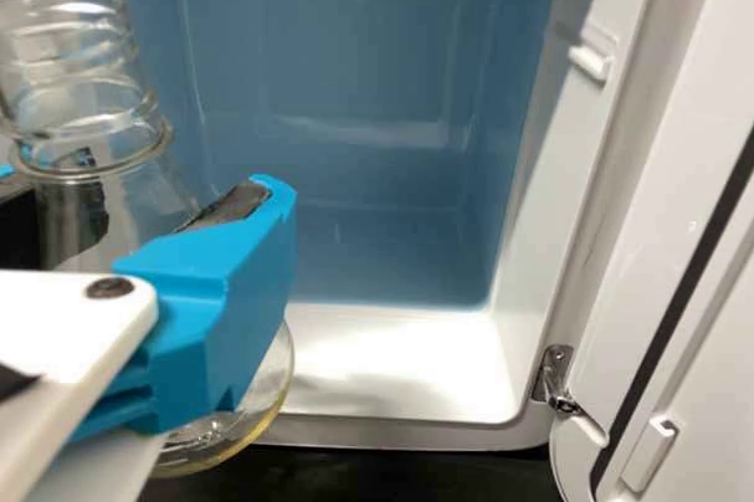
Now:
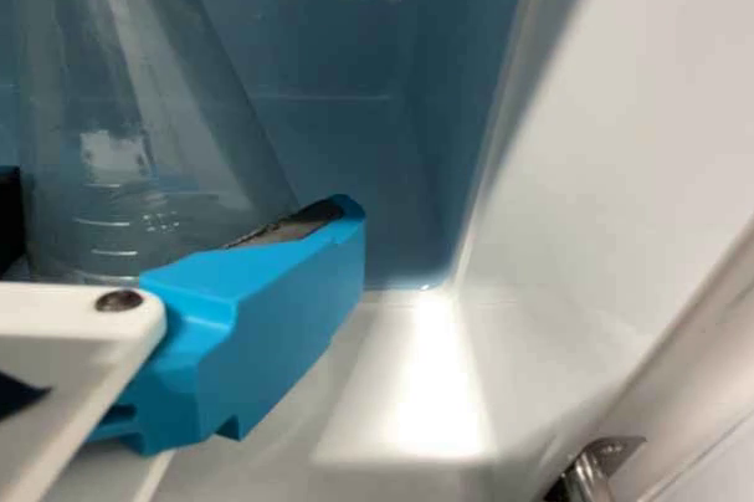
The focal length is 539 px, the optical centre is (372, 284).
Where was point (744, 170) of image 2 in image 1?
[571, 213]
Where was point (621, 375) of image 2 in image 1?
[550, 304]
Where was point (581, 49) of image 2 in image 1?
[535, 179]
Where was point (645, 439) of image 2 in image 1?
[570, 345]
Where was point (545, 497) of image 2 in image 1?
[532, 395]
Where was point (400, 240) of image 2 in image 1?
[458, 287]
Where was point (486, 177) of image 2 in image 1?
[504, 242]
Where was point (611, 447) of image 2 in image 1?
[559, 355]
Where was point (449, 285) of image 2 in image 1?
[487, 308]
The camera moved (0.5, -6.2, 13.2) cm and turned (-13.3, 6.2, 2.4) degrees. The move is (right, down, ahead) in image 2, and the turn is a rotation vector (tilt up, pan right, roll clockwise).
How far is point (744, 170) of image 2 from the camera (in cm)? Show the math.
Match in image 1: (571, 213)
Lens distortion: small
Without the rotation = (571, 213) rotated by (13.3, -6.2, -2.4) degrees = (511, 76)
Shift in x = 511 − 744 = -233 px
Pixels from centre = 511 − 372 = 139 px
Depth = (focal length × move right − pixels from centre × move ahead) / shift = (539 × 0.5 − 139 × 13.2) / (-233) = (269.5 − 1834.8) / (-233) = -1565.3 / (-233) = 6.7 cm
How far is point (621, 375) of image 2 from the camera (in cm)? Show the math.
Match in image 1: (550, 304)
Lens distortion: small
Without the rotation = (550, 304) rotated by (13.3, -6.2, -2.4) degrees = (488, 172)
Shift in y = 172 − 375 = -203 px
Pixels from centre = 172 − 284 = -112 px
Depth = (focal length × move down − pixels from centre × move ahead) / shift = (539 × (-6.2) − (-112) × 13.2) / (-203) = (-3341.8 − (-1478.4)) / (-203) = -1863.4 / (-203) = 9.2 cm
